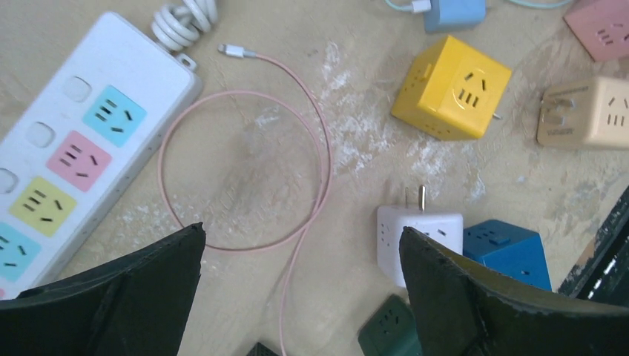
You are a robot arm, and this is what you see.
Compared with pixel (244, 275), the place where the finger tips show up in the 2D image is higher.
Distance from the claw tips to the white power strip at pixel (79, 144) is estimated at 19 cm.
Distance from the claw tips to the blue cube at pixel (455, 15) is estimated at 23 cm.
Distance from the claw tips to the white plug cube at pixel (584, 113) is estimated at 27 cm.
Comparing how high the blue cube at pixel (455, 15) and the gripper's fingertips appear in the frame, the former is higher.
